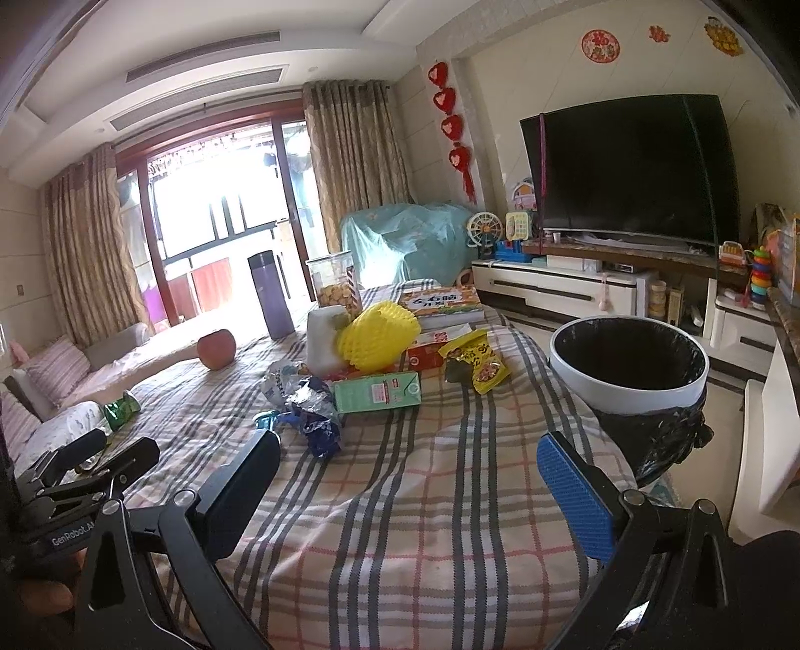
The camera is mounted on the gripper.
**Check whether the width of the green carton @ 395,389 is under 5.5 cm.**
yes

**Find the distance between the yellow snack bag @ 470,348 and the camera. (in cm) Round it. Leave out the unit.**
32

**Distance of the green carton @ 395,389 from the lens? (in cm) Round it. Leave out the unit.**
30

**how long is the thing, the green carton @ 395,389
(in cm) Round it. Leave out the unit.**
9

